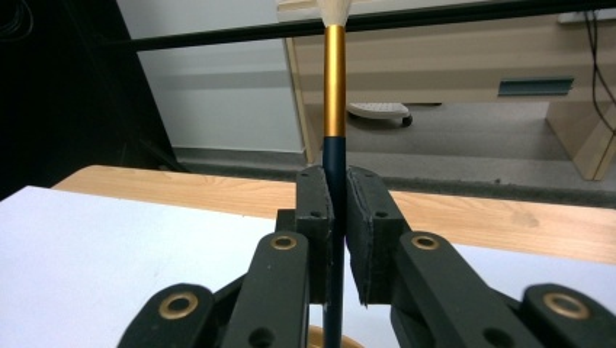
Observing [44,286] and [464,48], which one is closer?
[44,286]

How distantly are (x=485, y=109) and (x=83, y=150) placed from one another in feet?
6.86

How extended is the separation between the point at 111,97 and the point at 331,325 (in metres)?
1.52

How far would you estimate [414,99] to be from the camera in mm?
1294

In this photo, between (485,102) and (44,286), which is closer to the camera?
(44,286)

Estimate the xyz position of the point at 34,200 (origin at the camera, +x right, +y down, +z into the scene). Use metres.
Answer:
(-0.407, 0.041, 0.467)

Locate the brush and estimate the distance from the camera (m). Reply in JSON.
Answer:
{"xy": [334, 80], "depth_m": 0.097}

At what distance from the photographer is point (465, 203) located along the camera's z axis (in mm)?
353

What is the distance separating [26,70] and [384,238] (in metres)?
1.52

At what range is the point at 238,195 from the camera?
43.3 cm

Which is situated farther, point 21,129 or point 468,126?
point 468,126

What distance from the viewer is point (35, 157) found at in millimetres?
1169

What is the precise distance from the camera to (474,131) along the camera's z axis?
1656 mm

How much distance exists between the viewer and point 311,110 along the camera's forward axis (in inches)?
60.69

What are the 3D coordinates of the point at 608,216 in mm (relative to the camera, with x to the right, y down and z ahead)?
(294, 42, 307)

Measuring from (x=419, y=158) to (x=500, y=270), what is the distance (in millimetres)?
1325

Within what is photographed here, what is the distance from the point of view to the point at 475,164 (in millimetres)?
1415

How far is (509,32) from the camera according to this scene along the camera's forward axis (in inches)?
41.10
